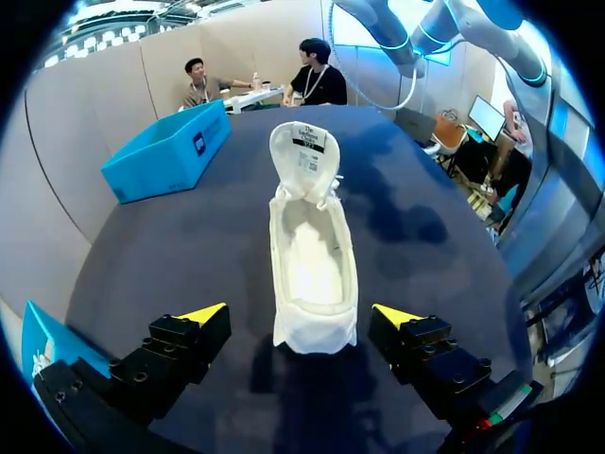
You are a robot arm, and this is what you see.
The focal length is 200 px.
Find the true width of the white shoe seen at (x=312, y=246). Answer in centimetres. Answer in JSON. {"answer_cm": 7.2}
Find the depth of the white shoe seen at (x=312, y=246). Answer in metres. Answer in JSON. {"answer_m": 0.266}
